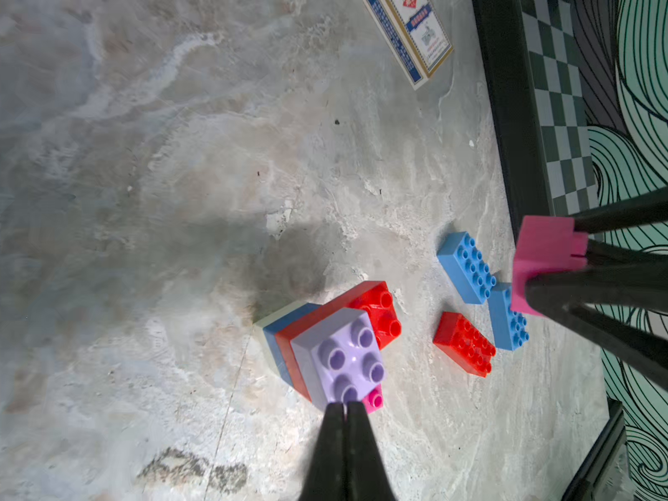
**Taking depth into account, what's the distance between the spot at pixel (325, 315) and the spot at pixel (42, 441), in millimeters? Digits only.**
135

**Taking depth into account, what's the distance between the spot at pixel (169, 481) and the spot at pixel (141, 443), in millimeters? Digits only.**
25

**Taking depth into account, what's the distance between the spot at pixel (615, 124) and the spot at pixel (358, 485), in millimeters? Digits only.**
698

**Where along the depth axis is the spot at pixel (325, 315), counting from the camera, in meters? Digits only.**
0.142

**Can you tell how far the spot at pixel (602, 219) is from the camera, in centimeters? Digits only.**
12.1

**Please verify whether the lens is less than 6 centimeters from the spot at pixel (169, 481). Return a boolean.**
False

